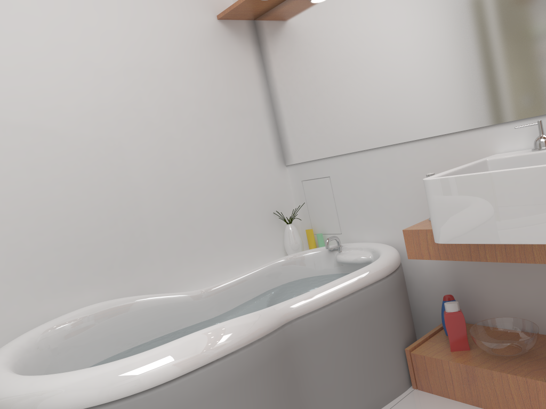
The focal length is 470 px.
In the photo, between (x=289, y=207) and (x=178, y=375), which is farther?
(x=289, y=207)

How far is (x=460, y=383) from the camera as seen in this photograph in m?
1.85

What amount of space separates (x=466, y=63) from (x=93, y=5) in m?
1.70

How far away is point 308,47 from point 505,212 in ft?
5.00

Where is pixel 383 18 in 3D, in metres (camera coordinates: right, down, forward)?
(0.50, -0.84, 2.15)

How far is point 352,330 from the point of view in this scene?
188 centimetres

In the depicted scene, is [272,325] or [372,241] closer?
[272,325]

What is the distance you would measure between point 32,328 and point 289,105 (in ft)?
5.70

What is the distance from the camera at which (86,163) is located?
7.09 feet

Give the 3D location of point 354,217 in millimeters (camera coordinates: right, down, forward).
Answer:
(442, 68, 2568)

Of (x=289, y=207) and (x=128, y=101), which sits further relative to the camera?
(x=289, y=207)

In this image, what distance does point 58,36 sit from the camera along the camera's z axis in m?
2.12

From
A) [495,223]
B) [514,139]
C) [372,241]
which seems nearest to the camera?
[495,223]

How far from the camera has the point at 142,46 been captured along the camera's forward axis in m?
2.37

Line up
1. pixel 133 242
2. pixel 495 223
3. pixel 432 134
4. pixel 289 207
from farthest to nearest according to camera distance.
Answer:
1. pixel 289 207
2. pixel 133 242
3. pixel 432 134
4. pixel 495 223

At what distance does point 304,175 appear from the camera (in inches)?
110

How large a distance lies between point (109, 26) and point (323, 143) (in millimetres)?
1231

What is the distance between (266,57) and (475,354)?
6.33 feet

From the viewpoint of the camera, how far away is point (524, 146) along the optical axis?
1.81m

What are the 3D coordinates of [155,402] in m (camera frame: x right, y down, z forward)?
(-0.31, 0.52, 1.24)

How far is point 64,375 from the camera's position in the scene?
1.26 m

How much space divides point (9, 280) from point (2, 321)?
0.17 meters

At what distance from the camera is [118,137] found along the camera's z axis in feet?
7.41
